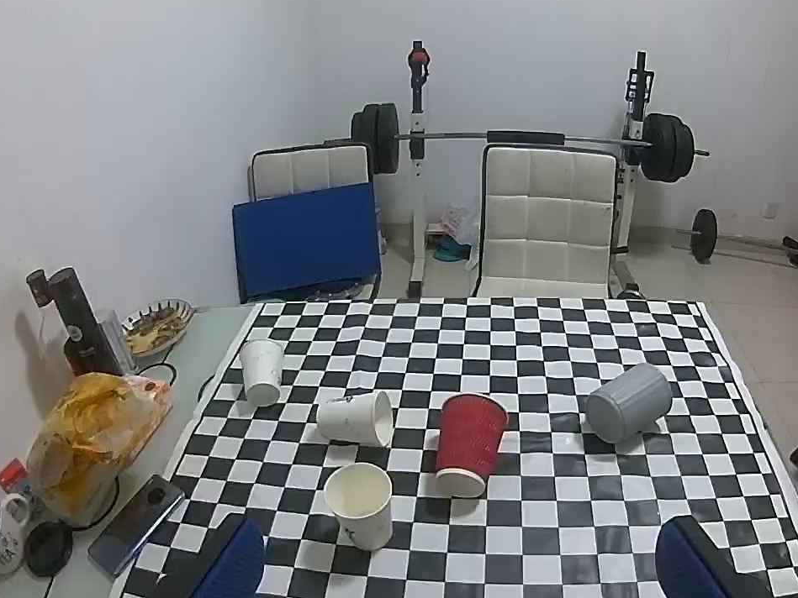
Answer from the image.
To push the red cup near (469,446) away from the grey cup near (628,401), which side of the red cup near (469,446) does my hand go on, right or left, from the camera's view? right
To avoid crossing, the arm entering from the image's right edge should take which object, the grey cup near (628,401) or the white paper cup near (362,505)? the grey cup
